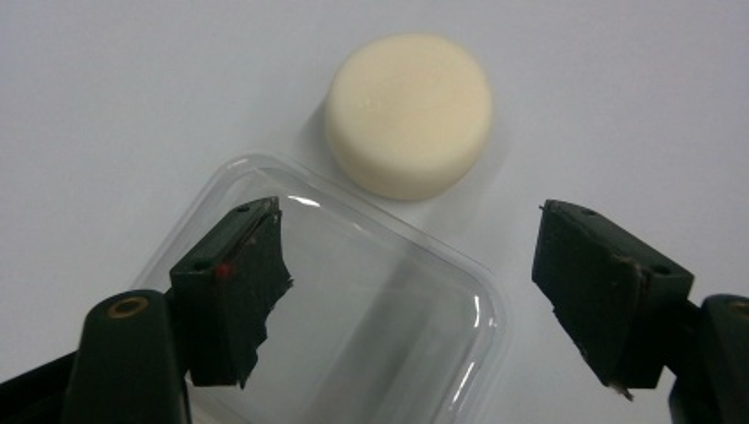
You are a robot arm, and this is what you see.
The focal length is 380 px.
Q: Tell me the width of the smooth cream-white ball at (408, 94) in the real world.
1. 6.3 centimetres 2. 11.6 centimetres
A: 1
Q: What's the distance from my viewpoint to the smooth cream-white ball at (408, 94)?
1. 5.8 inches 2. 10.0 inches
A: 1
